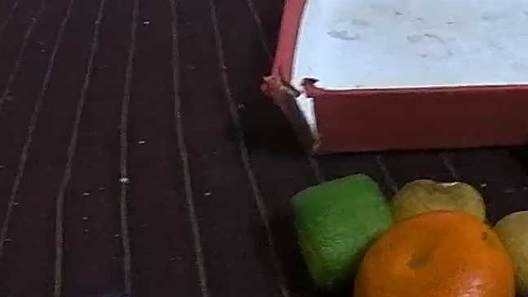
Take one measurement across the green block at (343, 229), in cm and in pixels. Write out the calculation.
Real span ≈ 2.9 cm
Edges: (299, 247), (390, 212)
Span in pixels = √((390 - 299)² + (247 - 212)²) = 97 px
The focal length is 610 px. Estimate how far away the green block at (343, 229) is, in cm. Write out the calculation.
Depth = focal length × real span / span in pixels = 610 × 2.9 / 97 = 18.2 cm
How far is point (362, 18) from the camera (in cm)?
33.9
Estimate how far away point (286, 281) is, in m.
0.188
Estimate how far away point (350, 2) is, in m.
0.355
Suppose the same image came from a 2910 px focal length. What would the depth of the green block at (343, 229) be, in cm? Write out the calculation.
Depth = focal length × real span / span in pixels = 2910 × 2.9 / 97 = 87.0 cm
